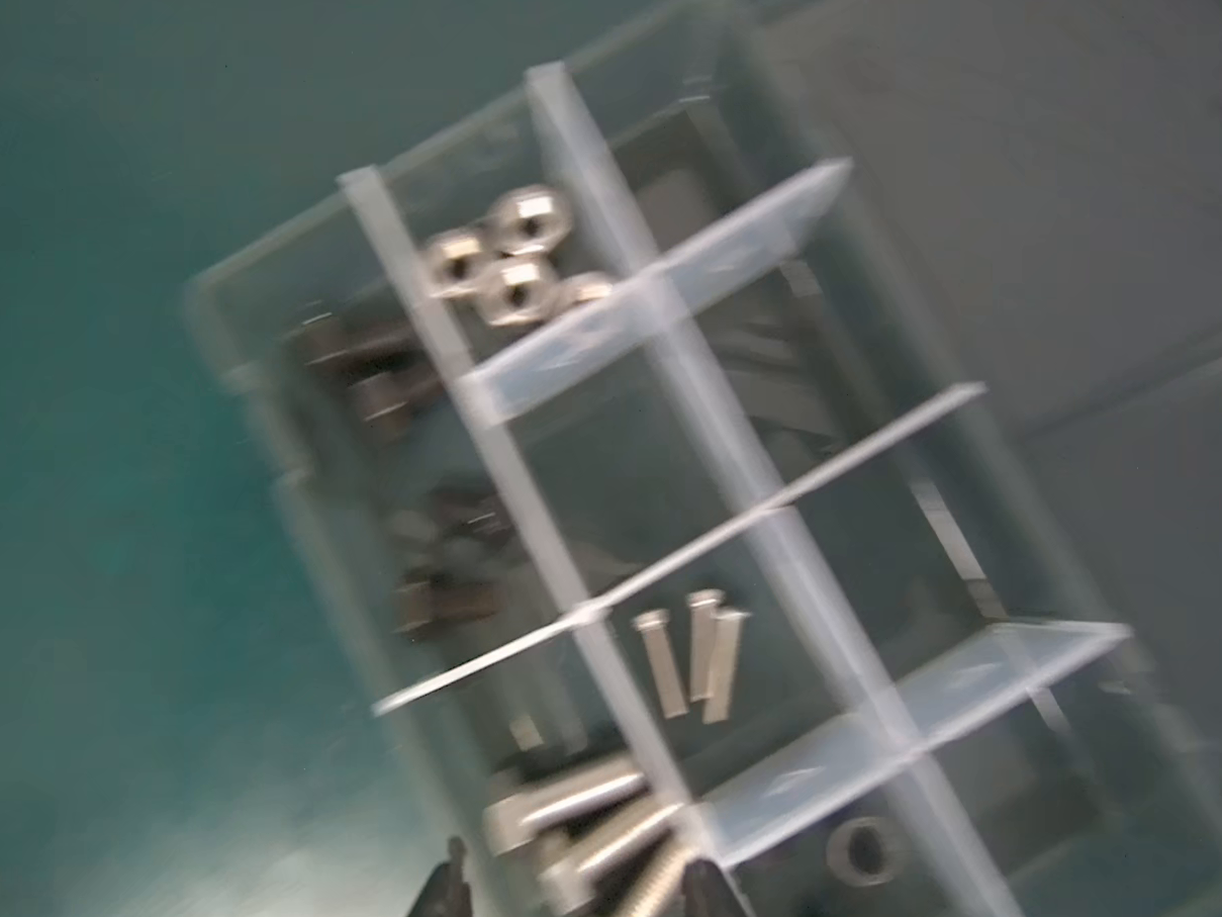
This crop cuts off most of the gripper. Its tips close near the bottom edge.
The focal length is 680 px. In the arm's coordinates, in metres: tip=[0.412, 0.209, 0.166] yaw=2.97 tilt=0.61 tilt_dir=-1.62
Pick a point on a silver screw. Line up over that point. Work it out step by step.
Silver screw: pixel (631, 830)
Where the gripper would land: (590, 728)
Offset right in the picture ≈ 0.014 m
Offset up in the picture ≈ -0.029 m
Picture right, in the arm's axes = (cos(yaw), sin(yaw)) = (cos(2.97), sin(2.97)) = (-0.985, 0.171)
Picture up, in the arm's axes = (-sin(yaw), cos(yaw)) = (-0.171, -0.985)
Move = offset right * picture right + offset up * picture up = 0.014 * (-0.985, 0.171) + (-0.029) * (-0.171, -0.985) = (-0.009, 0.031) m
Target = tip + move = (0.412, 0.209) + (-0.009, 0.031) = (0.403, 0.240) m
Length of the move = sqrt((-0.009)^2 + 0.031^2) = 0.032 m
Lined up already (within 0.02 m)? 0.032 >= 0.02, so no
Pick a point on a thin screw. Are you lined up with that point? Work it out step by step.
Thin screw: pixel (732, 620)
Where the gripper would land: (590, 728)
Offset right in the picture ≈ 0.051 m
Offset up in the picture ≈ 0.036 m
Picture right, in the arm's axes = (cos(yaw), sin(yaw)) = (cos(2.97), sin(2.97)) = (-0.985, 0.171)
Picture up, in the arm's axes = (-sin(yaw), cos(yaw)) = (-0.171, -0.985)
Move = offset right * picture right + offset up * picture up = 0.051 * (-0.985, 0.171) + 0.036 * (-0.171, -0.985) = (-0.056, -0.027) m
Target = tip + move = (0.412, 0.209) + (-0.056, -0.027) = (0.356, 0.182) m
Length of the move = sqrt((-0.056)^2 + (-0.027)^2) = 0.062 m
Lined up (within 0.02 m)? 0.062 >= 0.02, so no
